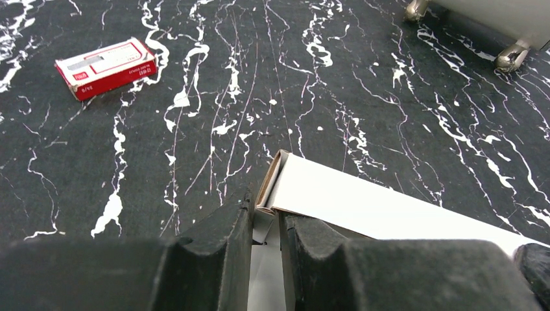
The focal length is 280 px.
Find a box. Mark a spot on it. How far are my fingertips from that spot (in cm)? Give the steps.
Where the fingertips would meet: pixel (265, 191), depth ≈ 14.9 cm
Box: pixel (96, 71), depth ≈ 22.9 cm
Forward = object depth - fingertip depth = 22.9 - 14.9 = 8.0 cm
Right of the fingertips ≈ -14.1 cm
Down from the fingertips ≈ -8.9 cm
Straight-line distance = sqrt(forward^2 + right^2 + down^2) = sqrt(8.0^2 + (-14.1)^2 + (-8.9)^2) = 18.5 cm
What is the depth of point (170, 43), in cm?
28.6
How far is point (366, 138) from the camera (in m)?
0.240
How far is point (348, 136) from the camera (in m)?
0.239
